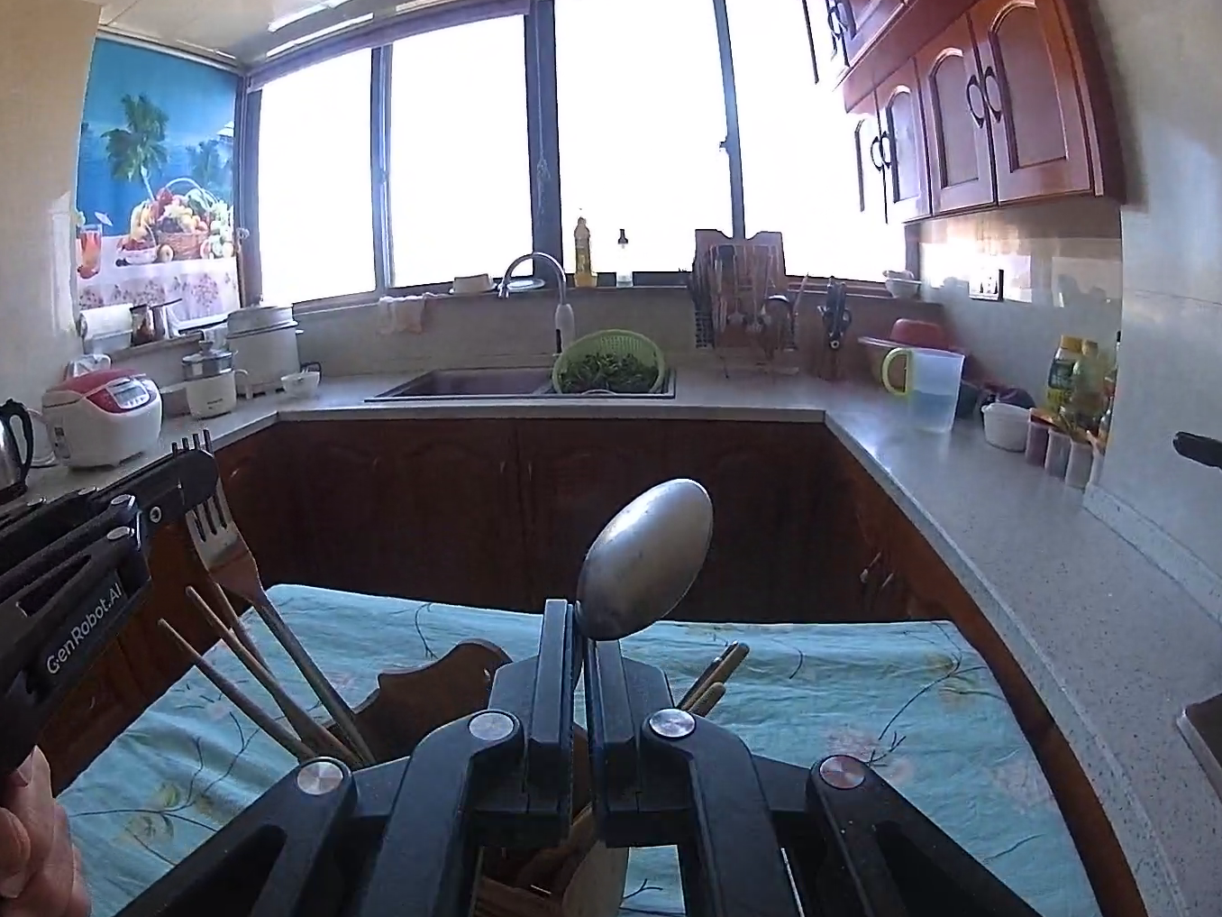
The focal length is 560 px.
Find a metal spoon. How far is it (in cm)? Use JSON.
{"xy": [646, 559], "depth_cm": 10.6}
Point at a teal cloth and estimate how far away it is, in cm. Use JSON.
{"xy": [901, 697], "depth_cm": 38.3}
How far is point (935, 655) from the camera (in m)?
0.417
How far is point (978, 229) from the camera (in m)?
1.144
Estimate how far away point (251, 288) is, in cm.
200.9
